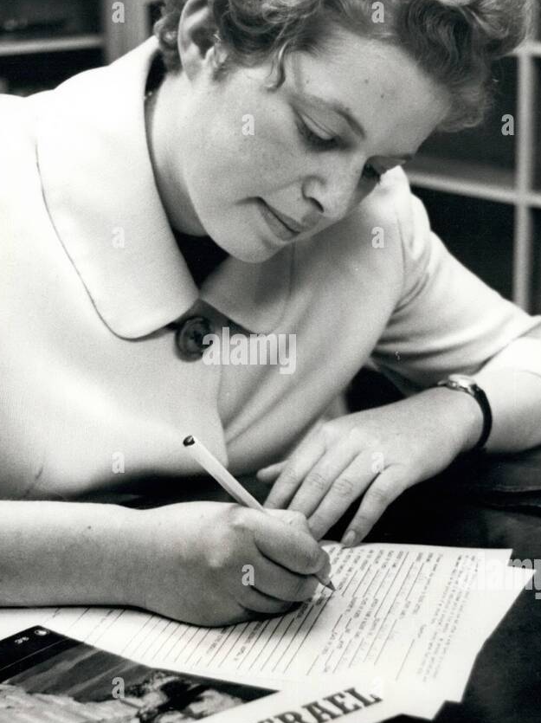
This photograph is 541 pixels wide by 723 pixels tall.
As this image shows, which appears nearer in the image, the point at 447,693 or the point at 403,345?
the point at 447,693

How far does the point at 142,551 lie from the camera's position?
1000mm

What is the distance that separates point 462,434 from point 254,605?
0.44 meters

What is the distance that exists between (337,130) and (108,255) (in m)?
0.27

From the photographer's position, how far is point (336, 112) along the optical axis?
108cm

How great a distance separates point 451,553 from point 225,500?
0.79 feet

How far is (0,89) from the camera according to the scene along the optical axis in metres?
1.19

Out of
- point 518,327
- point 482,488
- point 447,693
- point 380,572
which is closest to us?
point 447,693

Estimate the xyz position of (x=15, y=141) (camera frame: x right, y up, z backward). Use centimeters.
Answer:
(-26, 22, -117)

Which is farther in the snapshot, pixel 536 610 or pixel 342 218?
pixel 342 218

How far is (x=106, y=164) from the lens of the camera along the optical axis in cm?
118

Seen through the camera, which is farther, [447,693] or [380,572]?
[380,572]

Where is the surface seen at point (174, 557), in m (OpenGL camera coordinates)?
(-0.08, -0.17, -0.99)

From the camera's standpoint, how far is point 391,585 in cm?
106

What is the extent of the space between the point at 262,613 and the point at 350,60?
501 mm

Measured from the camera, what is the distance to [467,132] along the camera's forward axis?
75.0 inches

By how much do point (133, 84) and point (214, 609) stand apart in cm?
55

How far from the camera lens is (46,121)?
3.91ft

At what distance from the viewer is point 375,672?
0.90 meters

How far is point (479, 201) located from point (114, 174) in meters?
0.69

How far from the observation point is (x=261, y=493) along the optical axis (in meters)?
1.26

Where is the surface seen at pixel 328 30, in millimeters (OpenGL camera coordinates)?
(53, 301, -1079)

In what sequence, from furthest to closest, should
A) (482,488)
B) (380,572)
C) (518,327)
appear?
(518,327) > (482,488) > (380,572)
